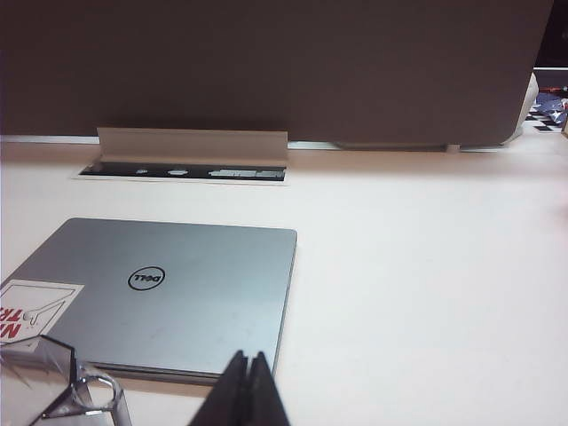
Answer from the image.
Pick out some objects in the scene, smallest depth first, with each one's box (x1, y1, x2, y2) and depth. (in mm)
1. clear plastic object: [0, 336, 131, 426], 370 mm
2. silver Dell laptop: [3, 218, 296, 383], 430 mm
3. black monitor: [0, 0, 552, 149], 700 mm

